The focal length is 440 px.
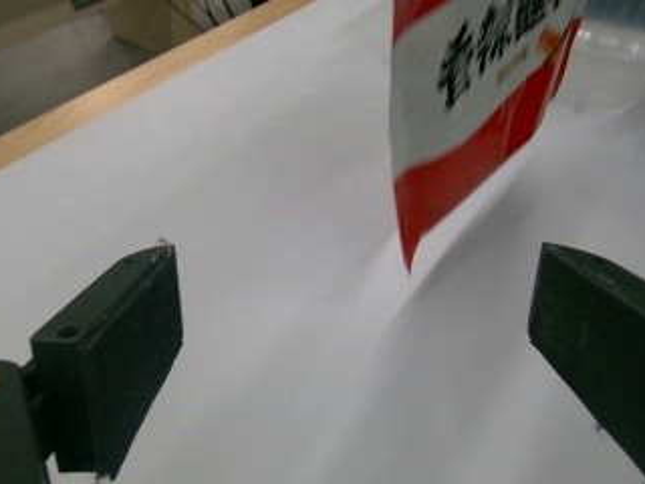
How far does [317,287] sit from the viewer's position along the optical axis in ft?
0.86

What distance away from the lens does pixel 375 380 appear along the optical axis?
0.732ft

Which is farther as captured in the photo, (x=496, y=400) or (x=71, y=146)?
(x=71, y=146)

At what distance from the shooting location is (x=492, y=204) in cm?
30.1

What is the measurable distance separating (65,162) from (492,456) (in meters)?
0.36

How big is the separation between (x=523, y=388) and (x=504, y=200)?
13.5cm

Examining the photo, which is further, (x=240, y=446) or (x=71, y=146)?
(x=71, y=146)

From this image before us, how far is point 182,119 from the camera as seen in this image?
0.38 m

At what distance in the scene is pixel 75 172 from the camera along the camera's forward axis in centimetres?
34.1

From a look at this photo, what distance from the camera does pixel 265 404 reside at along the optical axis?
0.713ft

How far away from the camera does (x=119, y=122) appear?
386 millimetres

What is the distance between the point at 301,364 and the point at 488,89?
0.16 meters

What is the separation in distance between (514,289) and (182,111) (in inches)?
12.21

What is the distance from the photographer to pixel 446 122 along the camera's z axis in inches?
6.91

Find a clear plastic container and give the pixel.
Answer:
(627, 41)

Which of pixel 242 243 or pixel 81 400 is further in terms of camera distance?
pixel 242 243

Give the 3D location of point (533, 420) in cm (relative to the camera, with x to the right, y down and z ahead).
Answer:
(9.9, 8.4, 20.7)

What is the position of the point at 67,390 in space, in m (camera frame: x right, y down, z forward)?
(-0.038, 0.022, 0.063)
